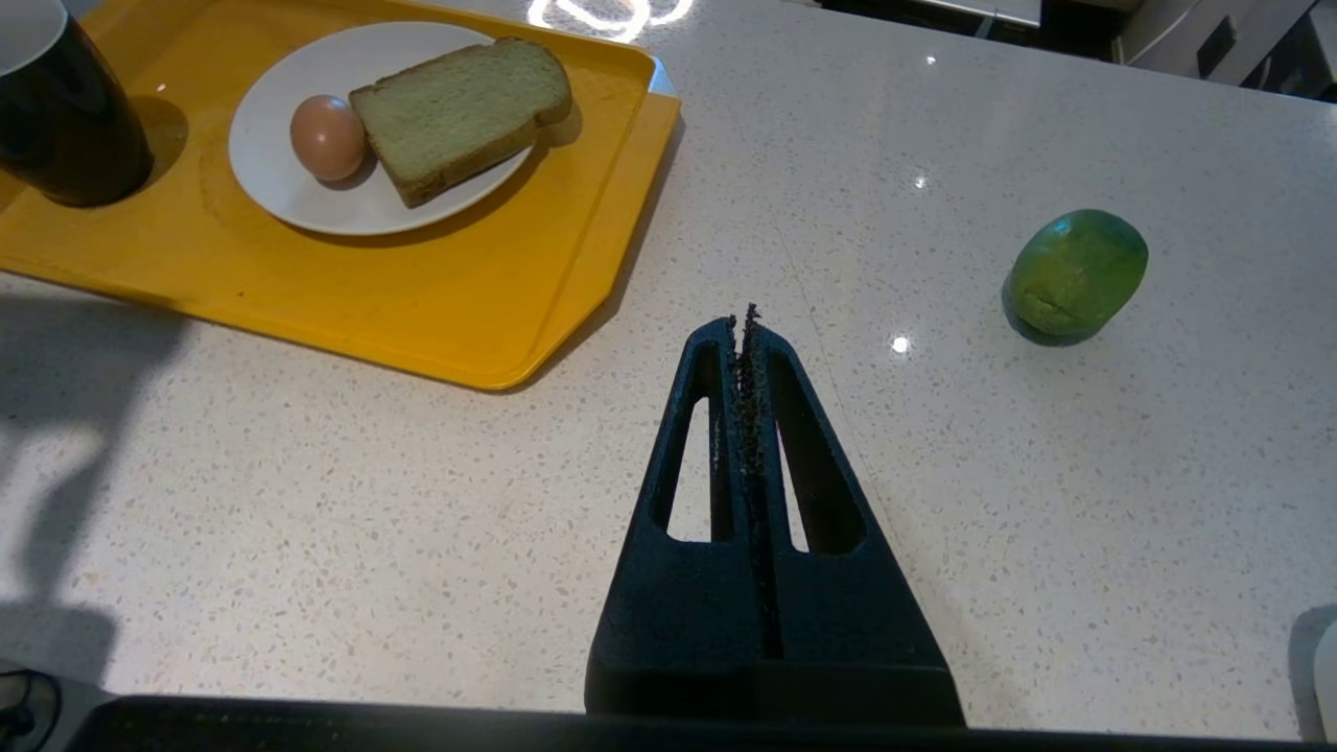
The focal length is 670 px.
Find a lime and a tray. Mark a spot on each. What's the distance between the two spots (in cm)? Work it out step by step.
Lime: pixel (1079, 272), depth ≈ 33.6 cm
Tray: pixel (418, 304), depth ≈ 37.8 cm
Offset in the image plane ≈ 35.1 cm
Depth offset = 37.8 - 33.6 = 4.2 cm
Total distance = sqrt(offset in the image plane^2 + depth offset^2) = sqrt(35.1^2 + 4.2^2) = 35.4 cm
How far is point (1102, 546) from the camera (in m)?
0.327
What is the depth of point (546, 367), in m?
0.362
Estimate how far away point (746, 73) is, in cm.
49.3
